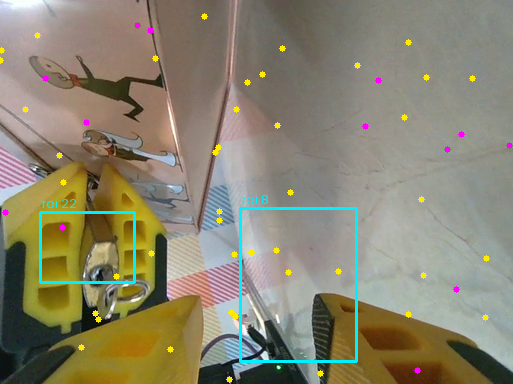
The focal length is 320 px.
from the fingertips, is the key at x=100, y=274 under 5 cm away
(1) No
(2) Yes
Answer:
(1)
